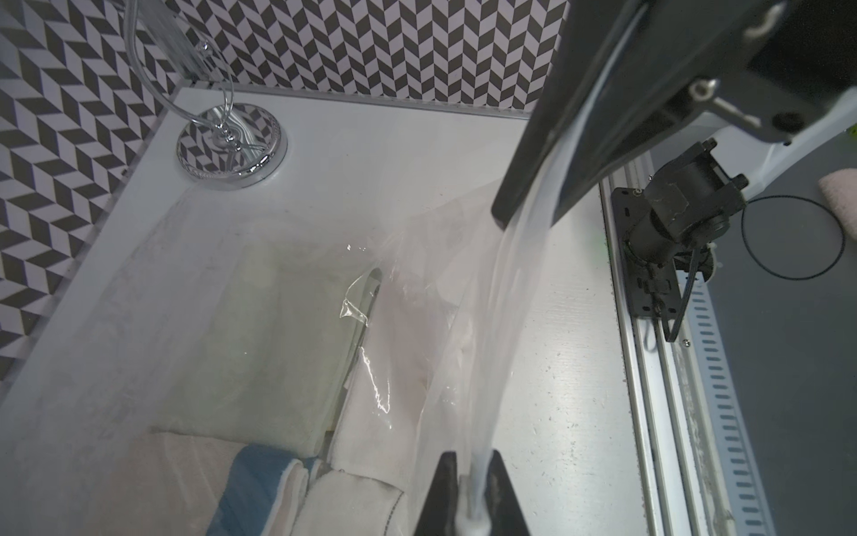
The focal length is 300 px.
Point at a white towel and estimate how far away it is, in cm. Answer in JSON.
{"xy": [352, 505], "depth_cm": 29.2}
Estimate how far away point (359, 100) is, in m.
0.52
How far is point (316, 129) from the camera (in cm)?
48.6
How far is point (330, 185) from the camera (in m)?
0.45
